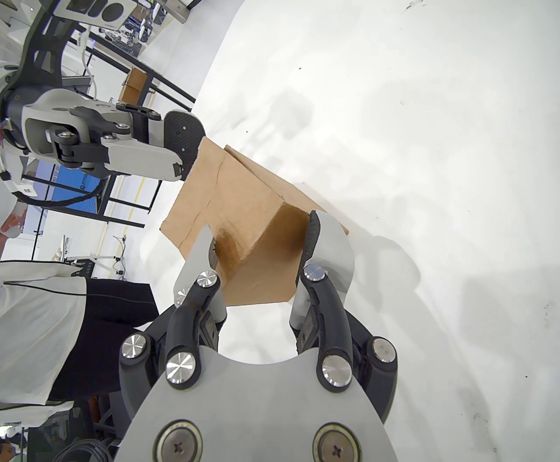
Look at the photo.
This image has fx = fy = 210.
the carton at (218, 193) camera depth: 0.125 m
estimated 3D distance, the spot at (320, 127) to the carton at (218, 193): 0.130 m
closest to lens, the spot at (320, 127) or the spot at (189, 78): The spot at (320, 127)
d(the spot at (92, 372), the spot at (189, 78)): 2.599 m
